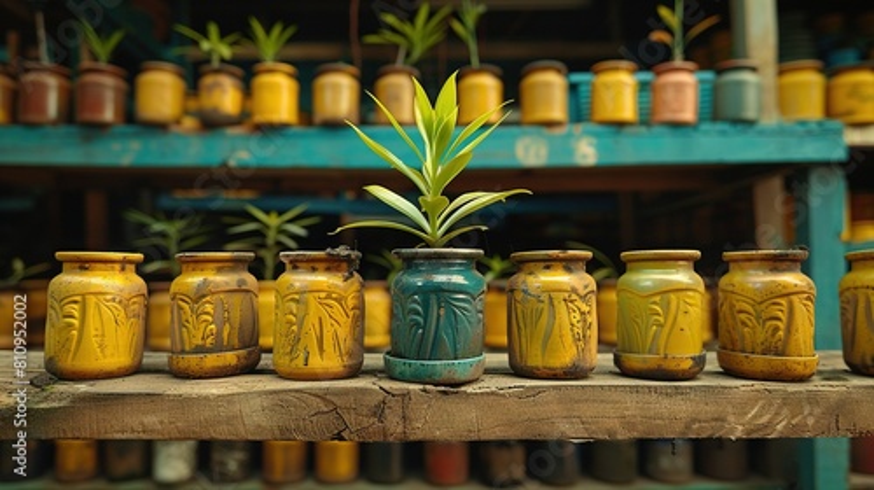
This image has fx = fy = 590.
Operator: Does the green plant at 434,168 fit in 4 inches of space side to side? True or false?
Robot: false
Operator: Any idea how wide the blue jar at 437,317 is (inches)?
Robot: about 3.3 inches
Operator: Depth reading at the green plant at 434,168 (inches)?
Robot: about 23.6 inches
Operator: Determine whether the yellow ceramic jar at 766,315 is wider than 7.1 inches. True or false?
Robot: false
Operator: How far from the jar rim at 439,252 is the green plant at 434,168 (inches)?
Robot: about 3.7 inches
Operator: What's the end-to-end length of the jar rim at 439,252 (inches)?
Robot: about 3.5 inches
